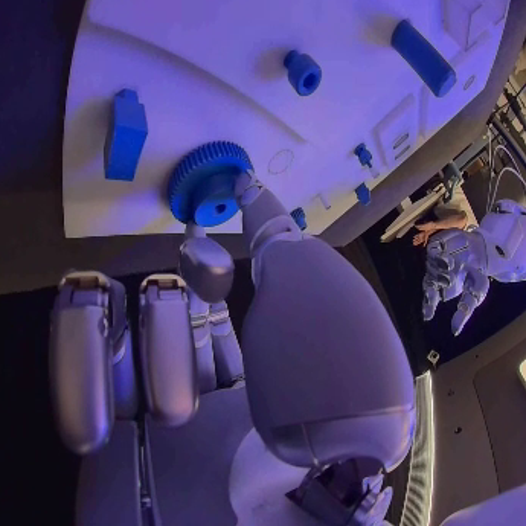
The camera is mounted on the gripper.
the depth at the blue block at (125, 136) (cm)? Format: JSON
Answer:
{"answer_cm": 5.8}
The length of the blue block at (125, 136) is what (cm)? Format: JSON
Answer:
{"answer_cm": 3.0}
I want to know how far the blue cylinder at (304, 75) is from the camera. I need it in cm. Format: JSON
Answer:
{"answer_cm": 6.5}
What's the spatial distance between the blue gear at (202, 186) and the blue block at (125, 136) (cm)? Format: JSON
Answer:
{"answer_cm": 5.9}
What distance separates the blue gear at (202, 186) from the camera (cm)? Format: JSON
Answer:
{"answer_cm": 11.5}
